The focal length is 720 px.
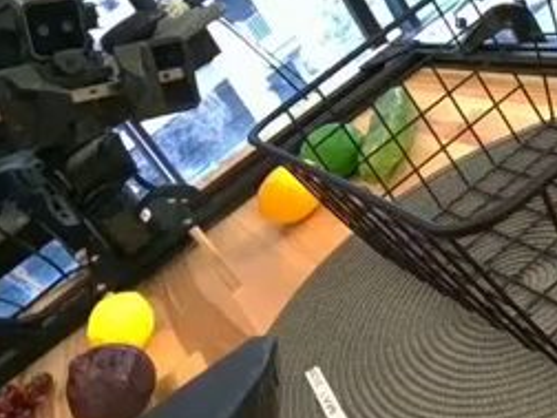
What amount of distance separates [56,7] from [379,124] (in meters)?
0.286

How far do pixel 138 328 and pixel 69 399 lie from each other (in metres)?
0.100

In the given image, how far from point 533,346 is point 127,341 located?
0.367 meters

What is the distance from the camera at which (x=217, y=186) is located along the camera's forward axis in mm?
834

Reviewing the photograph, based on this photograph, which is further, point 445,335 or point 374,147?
point 374,147

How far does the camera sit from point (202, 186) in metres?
0.869

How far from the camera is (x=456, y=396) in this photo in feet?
1.134

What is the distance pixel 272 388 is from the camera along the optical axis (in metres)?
0.096

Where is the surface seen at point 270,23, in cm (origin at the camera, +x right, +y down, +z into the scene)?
(-2.6, -94.1, 372.5)

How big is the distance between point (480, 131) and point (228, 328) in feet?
0.862

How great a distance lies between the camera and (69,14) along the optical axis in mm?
601

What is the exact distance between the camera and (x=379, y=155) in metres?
0.633

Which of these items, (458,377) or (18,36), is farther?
(18,36)

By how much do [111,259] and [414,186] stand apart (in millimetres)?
339

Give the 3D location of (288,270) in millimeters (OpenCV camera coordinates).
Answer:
(10, 50, 585)

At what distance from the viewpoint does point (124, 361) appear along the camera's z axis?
52.7cm

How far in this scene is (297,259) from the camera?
597 millimetres

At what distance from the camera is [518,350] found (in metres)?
0.346

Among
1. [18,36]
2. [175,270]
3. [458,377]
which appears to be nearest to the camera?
[458,377]

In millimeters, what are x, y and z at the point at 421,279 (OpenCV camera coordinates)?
(92, 45, 453)

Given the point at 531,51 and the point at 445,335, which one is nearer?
the point at 445,335

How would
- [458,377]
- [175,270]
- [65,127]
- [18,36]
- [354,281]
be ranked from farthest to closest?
[175,270]
[18,36]
[65,127]
[354,281]
[458,377]

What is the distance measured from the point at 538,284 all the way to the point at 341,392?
0.127 m
